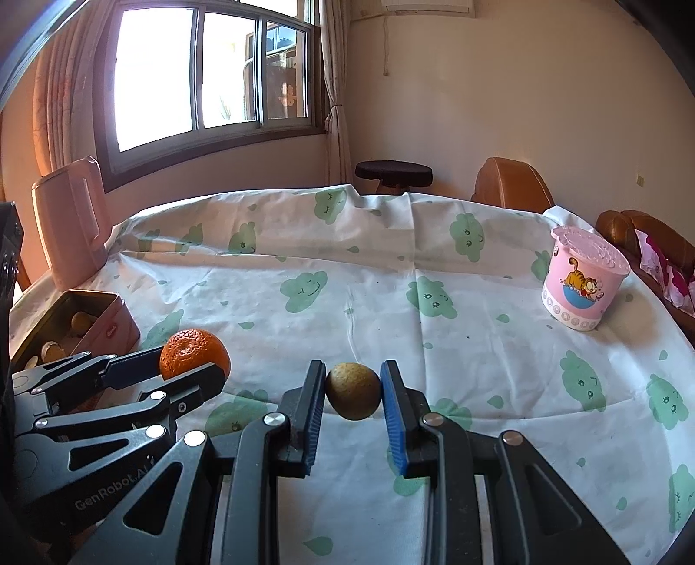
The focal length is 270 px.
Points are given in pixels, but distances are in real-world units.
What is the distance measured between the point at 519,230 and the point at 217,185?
149.3 cm

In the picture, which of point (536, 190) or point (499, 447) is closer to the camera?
point (499, 447)

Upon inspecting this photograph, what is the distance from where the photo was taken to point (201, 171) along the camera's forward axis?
114.2 cm

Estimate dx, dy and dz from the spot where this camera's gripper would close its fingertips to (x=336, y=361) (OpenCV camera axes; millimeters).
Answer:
(-11, 9, 61)

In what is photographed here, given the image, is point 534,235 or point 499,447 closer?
point 499,447

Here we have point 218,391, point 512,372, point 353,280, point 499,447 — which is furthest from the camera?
point 353,280

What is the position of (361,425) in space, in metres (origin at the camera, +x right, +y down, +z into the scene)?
(0.007, 0.076, 0.150)

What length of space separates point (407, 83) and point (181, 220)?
7.628 ft

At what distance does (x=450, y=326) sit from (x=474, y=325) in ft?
0.081

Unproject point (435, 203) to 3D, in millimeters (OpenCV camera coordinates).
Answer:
(110, -125, 317)

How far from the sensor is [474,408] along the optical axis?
0.499 ft

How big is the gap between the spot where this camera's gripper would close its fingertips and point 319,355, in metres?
0.070

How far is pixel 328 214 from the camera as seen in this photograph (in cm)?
32.3

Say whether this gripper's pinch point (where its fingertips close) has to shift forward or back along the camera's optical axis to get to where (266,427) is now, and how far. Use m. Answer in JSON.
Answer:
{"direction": "back", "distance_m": 0.056}

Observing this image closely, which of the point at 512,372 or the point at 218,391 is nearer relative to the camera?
the point at 218,391

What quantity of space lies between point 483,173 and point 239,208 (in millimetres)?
1578

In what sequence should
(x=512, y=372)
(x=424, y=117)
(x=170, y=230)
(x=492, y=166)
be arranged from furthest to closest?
(x=424, y=117), (x=492, y=166), (x=170, y=230), (x=512, y=372)

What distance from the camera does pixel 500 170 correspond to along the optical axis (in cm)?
101.6

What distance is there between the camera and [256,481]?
0.051m

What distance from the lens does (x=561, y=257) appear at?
0.203 meters

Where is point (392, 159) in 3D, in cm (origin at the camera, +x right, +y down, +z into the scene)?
(37.6, -126.3, 215.7)

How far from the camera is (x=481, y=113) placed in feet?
5.235

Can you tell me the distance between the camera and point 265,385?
0.566 feet

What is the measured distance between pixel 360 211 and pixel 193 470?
305 millimetres

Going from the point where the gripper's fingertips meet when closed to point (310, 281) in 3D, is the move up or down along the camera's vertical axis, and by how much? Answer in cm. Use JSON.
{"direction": "up", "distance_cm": 5.5}

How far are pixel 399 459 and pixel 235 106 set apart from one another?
188.8 cm

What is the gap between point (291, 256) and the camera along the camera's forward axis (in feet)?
1.024
